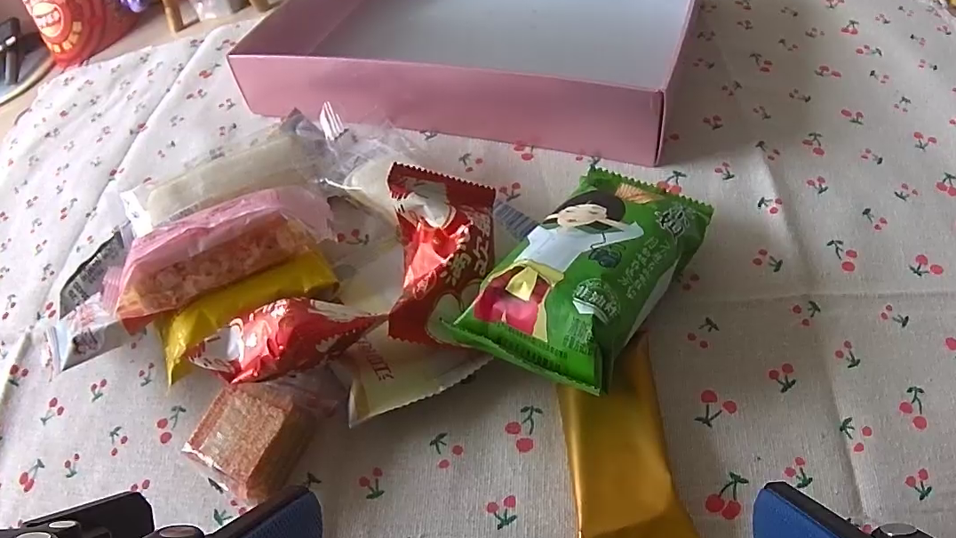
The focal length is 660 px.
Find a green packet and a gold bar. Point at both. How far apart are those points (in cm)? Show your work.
Green packet: at (582, 287), depth ≈ 20.5 cm
Gold bar: at (622, 474), depth ≈ 21.1 cm
Offset in the image plane ≈ 6.2 cm
Depth offset = 21.1 - 20.5 = 0.6 cm
Distance = √(offset in the image plane² + depth offset²) = √(6.2² + 0.6²) = 6.2 cm
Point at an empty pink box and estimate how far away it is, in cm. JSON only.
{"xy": [502, 20], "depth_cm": 40.5}
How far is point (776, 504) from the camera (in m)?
0.119
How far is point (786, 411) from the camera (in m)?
0.233
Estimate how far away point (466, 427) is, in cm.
24.0
